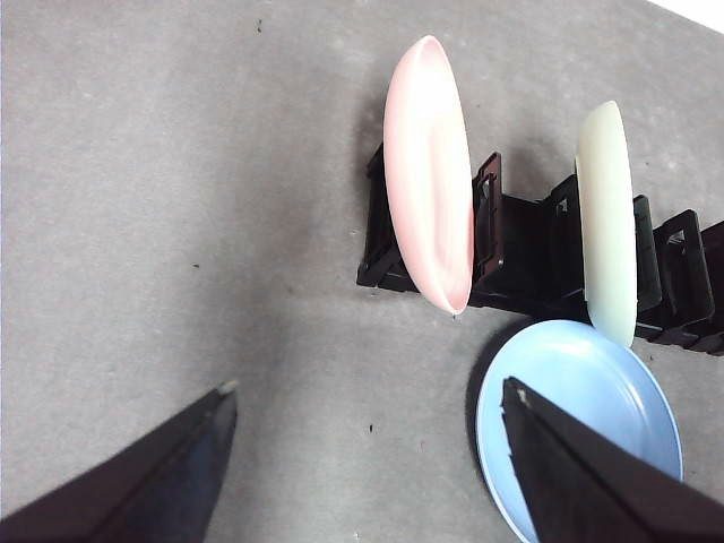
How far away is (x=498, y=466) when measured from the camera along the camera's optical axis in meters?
0.403

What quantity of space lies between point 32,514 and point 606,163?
364mm

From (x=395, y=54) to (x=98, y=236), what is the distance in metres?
0.341

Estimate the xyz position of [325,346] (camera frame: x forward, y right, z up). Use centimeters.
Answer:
(40.2, -3.5, -5.9)

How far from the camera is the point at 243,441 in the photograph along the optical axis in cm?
35.9

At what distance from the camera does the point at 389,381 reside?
409mm

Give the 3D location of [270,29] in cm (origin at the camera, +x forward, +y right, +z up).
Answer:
(49.4, -9.5, 23.2)

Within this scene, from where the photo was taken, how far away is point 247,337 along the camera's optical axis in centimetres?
38.5

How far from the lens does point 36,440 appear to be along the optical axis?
0.321 meters

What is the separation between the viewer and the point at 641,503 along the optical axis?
7.2 centimetres

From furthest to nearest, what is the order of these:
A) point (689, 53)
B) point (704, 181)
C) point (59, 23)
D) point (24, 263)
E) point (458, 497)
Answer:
point (689, 53) > point (704, 181) > point (59, 23) > point (458, 497) > point (24, 263)

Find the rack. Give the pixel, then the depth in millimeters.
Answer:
(520, 250), 487 millimeters

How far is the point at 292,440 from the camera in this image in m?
0.370

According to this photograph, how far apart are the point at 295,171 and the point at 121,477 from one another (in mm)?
388

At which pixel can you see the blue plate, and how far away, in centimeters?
[588, 396], 45.0 centimeters

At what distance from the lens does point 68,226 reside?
371 mm

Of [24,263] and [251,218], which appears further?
[251,218]

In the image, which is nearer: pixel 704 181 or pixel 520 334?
pixel 520 334

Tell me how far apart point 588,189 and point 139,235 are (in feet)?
1.078
